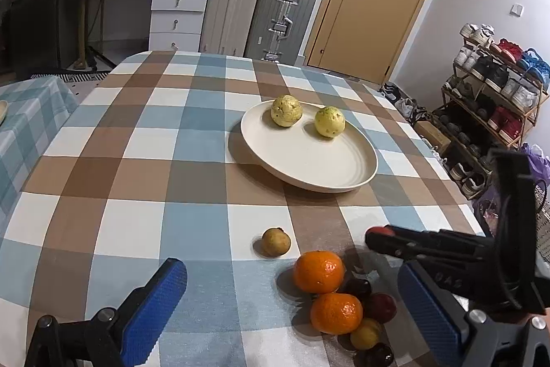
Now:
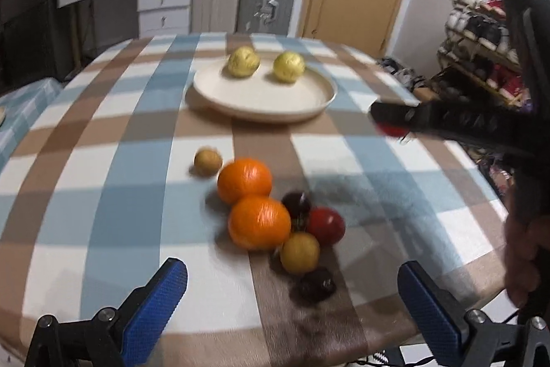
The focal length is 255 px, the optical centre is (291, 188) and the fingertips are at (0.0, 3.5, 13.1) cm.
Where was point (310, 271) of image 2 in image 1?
[372, 346]
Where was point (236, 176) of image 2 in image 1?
[317, 271]
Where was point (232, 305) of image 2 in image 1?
out of view
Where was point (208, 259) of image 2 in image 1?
[287, 341]
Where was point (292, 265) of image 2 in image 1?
[362, 345]
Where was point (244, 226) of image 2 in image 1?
[333, 322]
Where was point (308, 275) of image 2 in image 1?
[371, 350]
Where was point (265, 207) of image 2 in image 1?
[349, 305]
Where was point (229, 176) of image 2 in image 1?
[312, 271]
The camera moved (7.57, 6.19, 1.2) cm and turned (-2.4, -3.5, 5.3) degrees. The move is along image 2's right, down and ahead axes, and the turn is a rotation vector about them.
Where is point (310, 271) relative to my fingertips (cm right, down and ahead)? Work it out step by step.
Match in image 1: (372, 346)
Lens distortion: too large to triangulate
Estimated depth ≈ 15.7 cm
Right of the camera ≈ 1.2 cm
Down from the camera ≈ 5.3 cm
Offset = (right, down, depth) - fingertips = (1.2, 5.3, 15.7) - (0.0, 3.5, 13.1) = (1.2, 1.8, 2.6) cm
Between the fingers? no
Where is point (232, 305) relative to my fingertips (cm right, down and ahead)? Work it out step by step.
Match in image 1: out of view, so can't triangulate
Estimated depth ≈ 14.5 cm
Right of the camera ≈ -3.7 cm
Down from the camera ≈ 7.4 cm
Offset = (right, down, depth) - fingertips = (-3.7, 7.4, 14.5) - (0.0, 3.5, 13.1) = (-3.7, 3.9, 1.4) cm
Between the fingers? no
